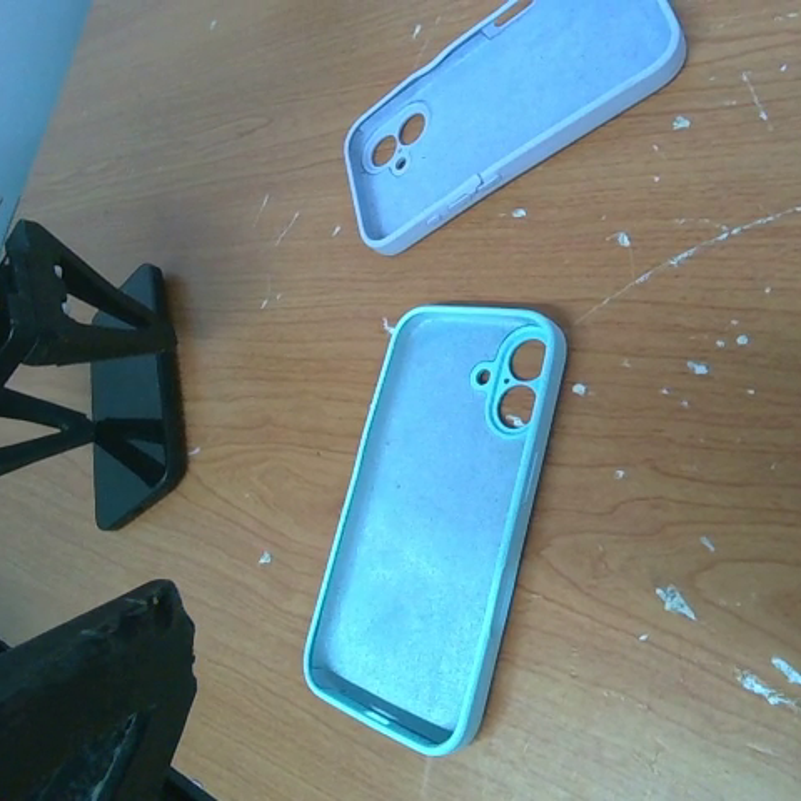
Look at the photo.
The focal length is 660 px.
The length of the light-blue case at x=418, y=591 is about 15.2 centimeters.
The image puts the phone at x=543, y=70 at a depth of 26.5 centimeters.
